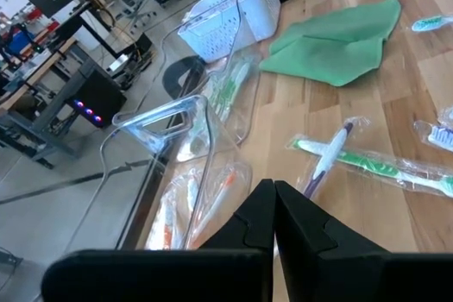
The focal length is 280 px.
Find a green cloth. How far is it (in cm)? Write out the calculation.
Position in the image: (327, 48)
Edges: (259, 66), (387, 36)
Span in the image = √((387 - 259)² + (66 - 36)²) = 131 px
Actual span ≈ 19.2 cm
Depth = focal length × actual span / span in the image = 280 × 19.2 / 131 = 41.0 cm
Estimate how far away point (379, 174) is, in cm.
24.8
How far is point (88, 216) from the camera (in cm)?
215.6
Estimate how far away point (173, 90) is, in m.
0.585
